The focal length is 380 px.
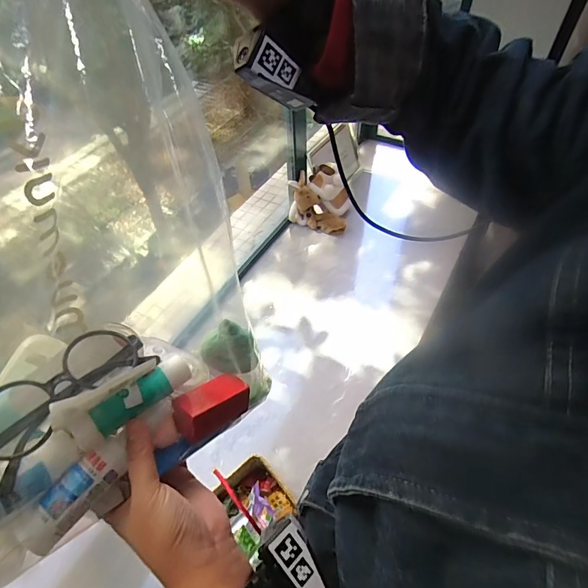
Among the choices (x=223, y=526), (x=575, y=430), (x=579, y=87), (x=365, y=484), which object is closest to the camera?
(x=575, y=430)

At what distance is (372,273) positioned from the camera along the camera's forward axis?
133.0cm

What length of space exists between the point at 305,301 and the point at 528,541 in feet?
3.69

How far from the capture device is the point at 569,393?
168 millimetres

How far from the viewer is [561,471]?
0.509 feet

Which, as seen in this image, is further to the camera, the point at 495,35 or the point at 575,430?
the point at 495,35

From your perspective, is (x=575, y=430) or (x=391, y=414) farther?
(x=391, y=414)

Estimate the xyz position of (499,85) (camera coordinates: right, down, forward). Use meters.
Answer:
(0.151, -0.153, 0.281)

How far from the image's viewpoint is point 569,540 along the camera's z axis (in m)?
0.14

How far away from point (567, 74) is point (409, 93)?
0.10 m

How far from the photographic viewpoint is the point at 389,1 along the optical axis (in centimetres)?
26.6

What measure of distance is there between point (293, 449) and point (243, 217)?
959 mm

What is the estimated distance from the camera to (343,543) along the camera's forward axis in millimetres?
232

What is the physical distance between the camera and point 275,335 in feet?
3.77

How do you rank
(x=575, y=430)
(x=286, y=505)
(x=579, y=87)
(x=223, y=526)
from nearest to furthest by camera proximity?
(x=575, y=430) → (x=579, y=87) → (x=223, y=526) → (x=286, y=505)

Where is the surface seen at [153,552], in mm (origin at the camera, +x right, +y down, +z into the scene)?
(-93, 172, 255)

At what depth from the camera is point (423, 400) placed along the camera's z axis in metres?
0.19

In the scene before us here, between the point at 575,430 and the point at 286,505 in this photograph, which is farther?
the point at 286,505

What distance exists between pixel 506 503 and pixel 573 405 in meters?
0.05

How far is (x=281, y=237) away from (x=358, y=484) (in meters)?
1.28

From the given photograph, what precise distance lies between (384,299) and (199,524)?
3.499 feet

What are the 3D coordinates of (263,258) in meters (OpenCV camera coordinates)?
(-0.109, -0.128, 1.372)

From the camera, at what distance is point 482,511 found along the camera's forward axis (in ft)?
0.50
